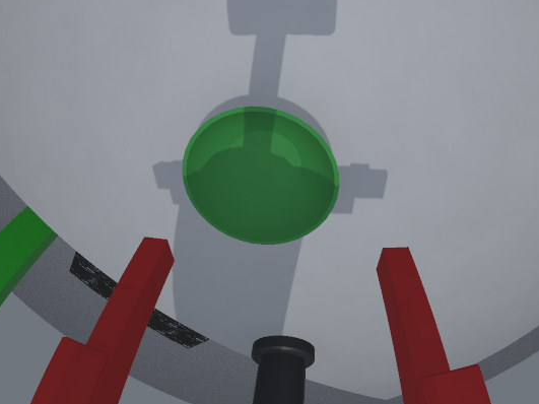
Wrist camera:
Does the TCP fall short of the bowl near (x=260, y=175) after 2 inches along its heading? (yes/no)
yes
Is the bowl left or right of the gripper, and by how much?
left 0.7 inches
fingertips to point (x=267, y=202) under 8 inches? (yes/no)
yes
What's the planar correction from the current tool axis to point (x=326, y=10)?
right 1.1 inches; up 4.2 inches
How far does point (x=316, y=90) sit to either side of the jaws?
right 0.9 inches
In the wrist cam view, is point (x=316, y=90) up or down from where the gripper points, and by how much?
up 2.1 inches
